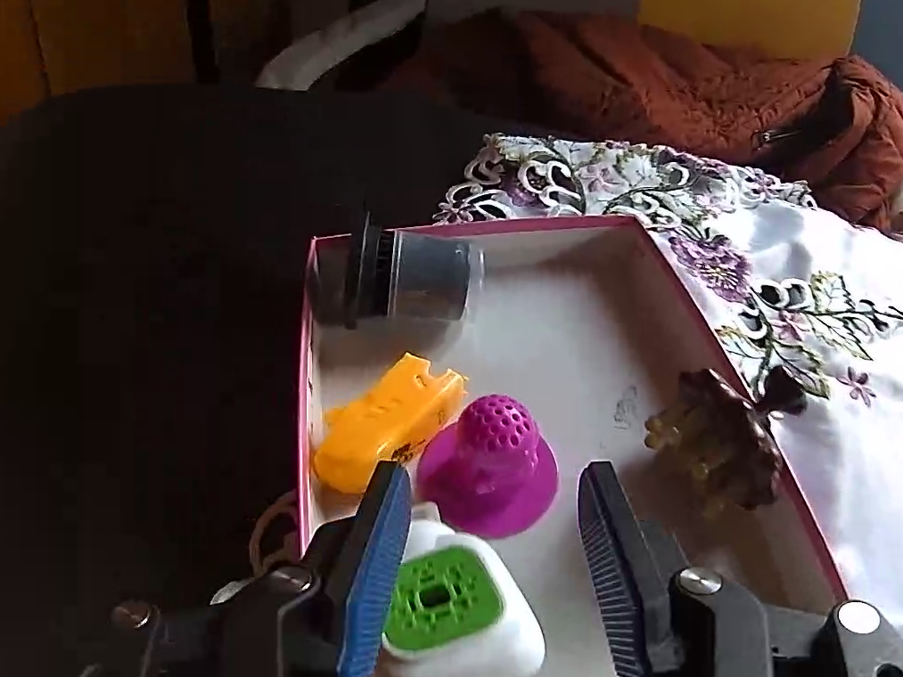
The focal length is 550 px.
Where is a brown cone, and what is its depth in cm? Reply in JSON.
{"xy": [720, 448], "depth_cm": 18.5}
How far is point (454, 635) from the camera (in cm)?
13.4
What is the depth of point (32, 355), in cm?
24.1
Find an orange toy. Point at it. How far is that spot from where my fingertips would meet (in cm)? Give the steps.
Where the fingertips would meet: at (492, 472), depth ≈ 13.1 cm
Orange toy: at (386, 421), depth ≈ 20.9 cm
Forward = object depth - fingertip depth = 20.9 - 13.1 = 7.8 cm
Right of the fingertips ≈ -4.1 cm
Down from the fingertips ≈ 0.1 cm
Distance = sqrt(forward^2 + right^2 + down^2) = sqrt(7.8^2 + (-4.1)^2 + 0.1^2) = 8.8 cm
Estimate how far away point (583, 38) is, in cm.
68.1
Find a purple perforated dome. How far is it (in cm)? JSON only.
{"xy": [488, 470], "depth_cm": 19.5}
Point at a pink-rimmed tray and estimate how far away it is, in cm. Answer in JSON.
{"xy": [306, 386], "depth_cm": 21.9}
